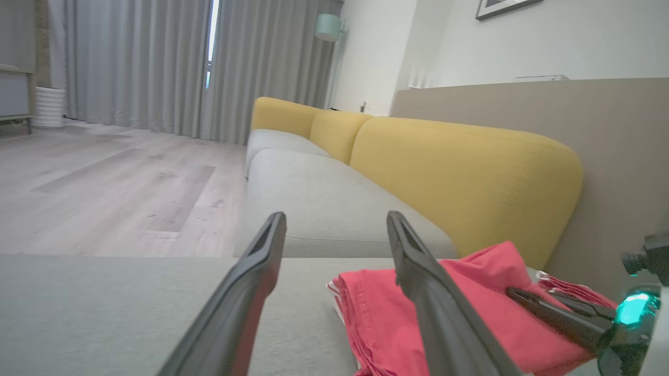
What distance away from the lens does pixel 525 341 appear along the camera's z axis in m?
0.211

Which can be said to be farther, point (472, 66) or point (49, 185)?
point (472, 66)

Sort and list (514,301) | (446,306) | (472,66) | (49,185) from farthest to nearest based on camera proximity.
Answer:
1. (472,66)
2. (49,185)
3. (514,301)
4. (446,306)

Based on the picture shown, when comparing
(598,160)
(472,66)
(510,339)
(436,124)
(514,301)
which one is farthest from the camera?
(472,66)

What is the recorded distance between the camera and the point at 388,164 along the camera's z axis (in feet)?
4.021

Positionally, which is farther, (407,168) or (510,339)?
(407,168)

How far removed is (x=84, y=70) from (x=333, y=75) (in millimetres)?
2802

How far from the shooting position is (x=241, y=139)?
3378 mm

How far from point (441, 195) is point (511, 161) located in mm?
237

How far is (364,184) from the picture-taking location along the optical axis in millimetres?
1048

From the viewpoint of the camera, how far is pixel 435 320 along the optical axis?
0.210ft

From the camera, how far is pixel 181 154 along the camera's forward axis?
229.1cm

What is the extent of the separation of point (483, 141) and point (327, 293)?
2.333 ft

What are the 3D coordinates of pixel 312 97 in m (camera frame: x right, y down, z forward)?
(-0.302, -1.403, 3.507)

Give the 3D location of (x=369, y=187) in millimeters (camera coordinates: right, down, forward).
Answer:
(139, -46, 1017)

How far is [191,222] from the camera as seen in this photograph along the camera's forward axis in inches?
46.43

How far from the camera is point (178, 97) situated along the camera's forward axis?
3.025 meters

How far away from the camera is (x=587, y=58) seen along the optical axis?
3.161 feet

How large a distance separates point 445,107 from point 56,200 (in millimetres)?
1925

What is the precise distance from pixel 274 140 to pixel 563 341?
1.824 metres

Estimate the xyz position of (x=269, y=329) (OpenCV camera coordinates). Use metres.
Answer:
(-0.062, 0.127, 0.246)

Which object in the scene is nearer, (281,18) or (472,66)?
(472,66)

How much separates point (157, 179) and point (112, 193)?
1.092 ft
